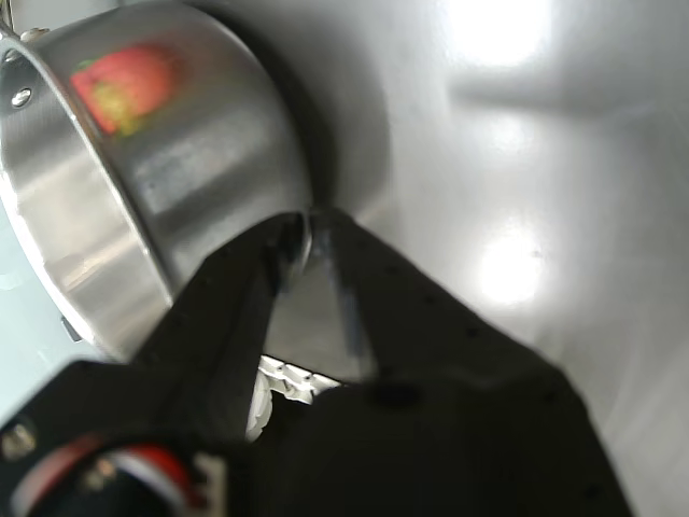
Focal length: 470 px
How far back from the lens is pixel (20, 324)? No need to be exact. about 46 centimetres
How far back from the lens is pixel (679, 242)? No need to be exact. about 13 centimetres
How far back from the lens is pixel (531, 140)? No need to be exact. about 15 centimetres
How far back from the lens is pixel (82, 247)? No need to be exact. about 29 centimetres
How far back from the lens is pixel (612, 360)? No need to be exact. about 17 centimetres
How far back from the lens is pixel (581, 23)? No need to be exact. about 11 centimetres
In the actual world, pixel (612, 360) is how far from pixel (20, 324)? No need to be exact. about 59 centimetres
